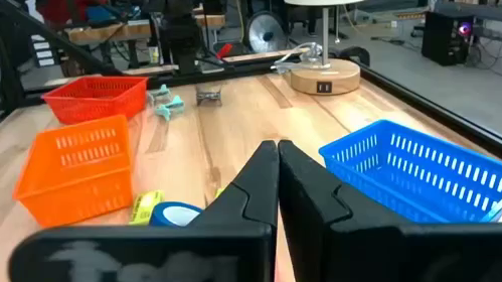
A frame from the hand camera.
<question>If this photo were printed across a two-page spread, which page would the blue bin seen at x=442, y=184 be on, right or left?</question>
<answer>right</answer>
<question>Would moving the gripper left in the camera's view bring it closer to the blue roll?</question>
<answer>yes</answer>
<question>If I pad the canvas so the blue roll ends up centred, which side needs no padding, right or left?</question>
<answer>right</answer>
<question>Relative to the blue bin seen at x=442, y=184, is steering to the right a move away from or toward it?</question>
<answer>toward</answer>
